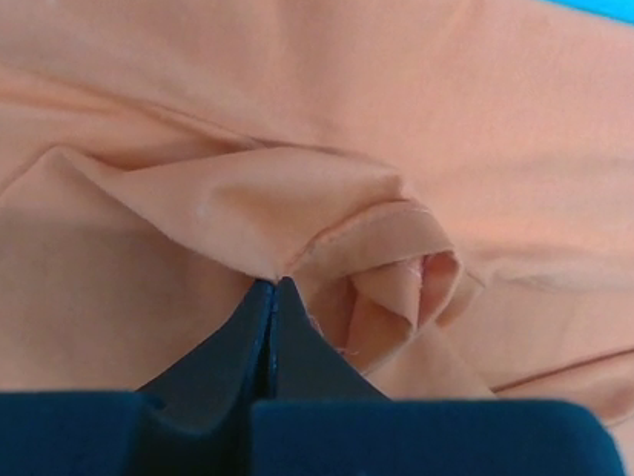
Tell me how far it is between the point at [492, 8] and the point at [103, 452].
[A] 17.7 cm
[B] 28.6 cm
[A] 17.7 cm
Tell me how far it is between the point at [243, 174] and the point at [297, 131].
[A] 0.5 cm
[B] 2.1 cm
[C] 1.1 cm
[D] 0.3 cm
[B] 2.1 cm
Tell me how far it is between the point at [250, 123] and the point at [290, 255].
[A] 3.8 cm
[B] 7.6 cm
[A] 3.8 cm
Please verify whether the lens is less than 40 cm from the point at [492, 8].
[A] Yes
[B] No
[A] Yes
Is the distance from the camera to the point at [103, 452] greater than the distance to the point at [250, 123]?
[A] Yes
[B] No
[B] No
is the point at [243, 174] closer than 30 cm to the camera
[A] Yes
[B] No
[A] Yes
